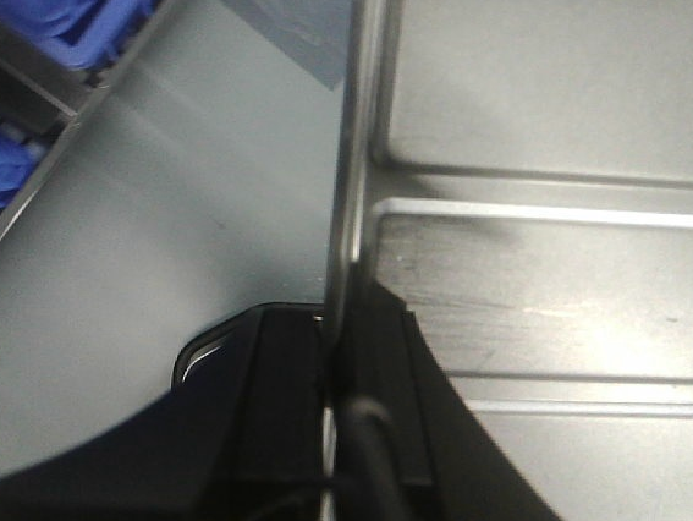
Q: How far is the surface at [17, 389] to the shallow shiny silver metal tray seen at [554, 201]?
A: Best guess: 1.041 m.
Q: Need the farther of the shallow shiny silver metal tray seen at [554, 201] and the grey floor seen at [164, 226] from the camera.
A: That would be the grey floor.
Q: Is the surface at [329, 270] out past 0.2 m from the camera? Yes or no?
A: No.
Q: Kindly provide the distance between the surface at [351, 148] and the grey floor seen at [164, 226].
A: The distance is about 0.862 m.
Q: Estimate the distance from the camera to the surface at [17, 389].
A: About 0.979 m from the camera.
Q: What is the depth value of the surface at [47, 325]?
A: The surface at [47, 325] sits about 0.944 m away.
